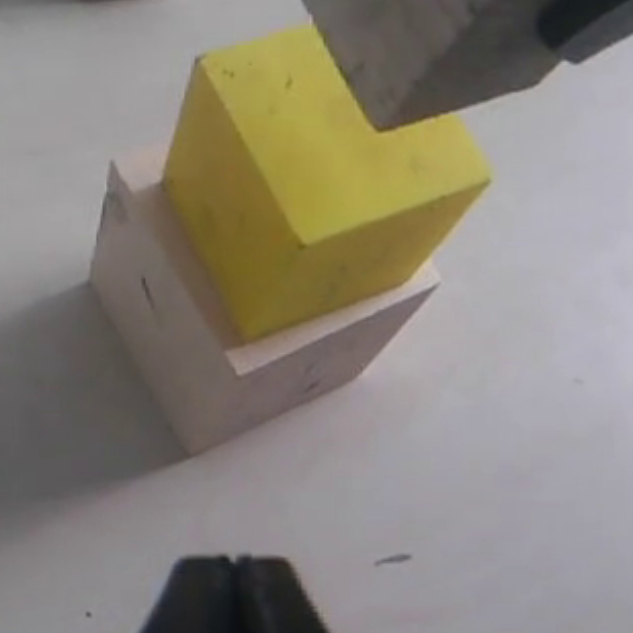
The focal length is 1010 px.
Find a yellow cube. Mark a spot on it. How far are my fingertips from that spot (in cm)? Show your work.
Where the fingertips would meet: pixel (245, 632), depth ≈ 12.0 cm
Yellow cube: pixel (310, 209), depth ≈ 24.9 cm
Ahead = object depth - fingertip depth = 24.9 - 12.0 = 12.9 cm
Right of the fingertips ≈ 1.8 cm
Down from the fingertips ≈ -7.0 cm
Distance = √(ahead² + right² + down²) = √(12.9² + 1.8² + (-7.0)²) = 14.8 cm
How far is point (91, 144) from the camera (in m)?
0.408
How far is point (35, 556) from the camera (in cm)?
33.7
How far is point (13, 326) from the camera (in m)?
0.369
